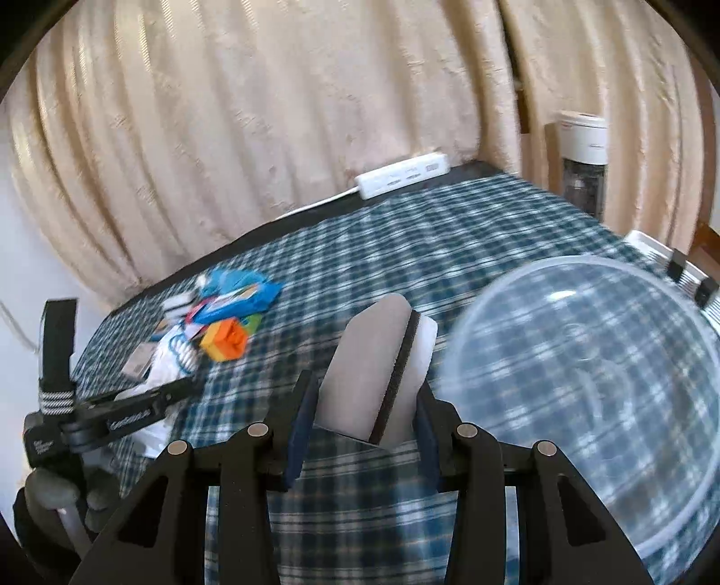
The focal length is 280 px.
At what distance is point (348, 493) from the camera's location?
14.2cm

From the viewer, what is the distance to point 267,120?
408mm

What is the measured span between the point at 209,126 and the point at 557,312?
23.65 inches

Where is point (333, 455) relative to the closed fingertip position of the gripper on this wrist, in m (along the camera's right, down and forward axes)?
(-0.019, 0.064, 0.036)

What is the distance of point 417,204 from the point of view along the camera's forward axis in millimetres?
418

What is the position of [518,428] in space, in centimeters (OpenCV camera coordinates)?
(9.7, 7.6, 13.8)

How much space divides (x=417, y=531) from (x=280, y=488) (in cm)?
10.4

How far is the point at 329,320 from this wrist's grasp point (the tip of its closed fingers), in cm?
14.5

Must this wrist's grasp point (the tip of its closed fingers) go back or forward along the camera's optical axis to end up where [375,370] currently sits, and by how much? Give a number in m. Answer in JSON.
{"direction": "back", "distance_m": 0.025}

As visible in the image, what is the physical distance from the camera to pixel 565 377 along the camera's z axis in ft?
0.48

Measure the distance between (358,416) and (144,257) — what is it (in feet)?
2.37

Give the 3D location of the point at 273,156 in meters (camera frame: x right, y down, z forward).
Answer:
(-0.169, -0.285, 0.460)

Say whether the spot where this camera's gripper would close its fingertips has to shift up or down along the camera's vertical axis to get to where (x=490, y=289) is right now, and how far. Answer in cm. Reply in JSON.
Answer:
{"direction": "up", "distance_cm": 4.8}

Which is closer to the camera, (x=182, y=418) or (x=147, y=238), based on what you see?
(x=182, y=418)

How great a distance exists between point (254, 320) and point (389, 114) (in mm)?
440

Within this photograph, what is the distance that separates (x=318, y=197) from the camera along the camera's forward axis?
0.54 m

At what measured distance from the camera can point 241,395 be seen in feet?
0.75

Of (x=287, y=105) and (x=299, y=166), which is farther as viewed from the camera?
(x=299, y=166)

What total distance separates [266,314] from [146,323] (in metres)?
0.35

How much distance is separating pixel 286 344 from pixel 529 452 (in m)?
0.23

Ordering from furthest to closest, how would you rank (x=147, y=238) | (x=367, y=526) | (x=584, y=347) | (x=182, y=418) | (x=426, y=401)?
1. (x=147, y=238)
2. (x=182, y=418)
3. (x=584, y=347)
4. (x=367, y=526)
5. (x=426, y=401)

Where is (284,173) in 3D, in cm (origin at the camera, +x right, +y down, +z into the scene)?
(-15.2, -25.9, 48.9)

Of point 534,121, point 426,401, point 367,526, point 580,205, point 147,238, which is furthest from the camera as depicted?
point 147,238

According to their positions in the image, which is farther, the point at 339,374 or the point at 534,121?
the point at 534,121

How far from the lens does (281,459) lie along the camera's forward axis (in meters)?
0.07

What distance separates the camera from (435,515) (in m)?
0.12

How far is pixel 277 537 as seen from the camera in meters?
0.13
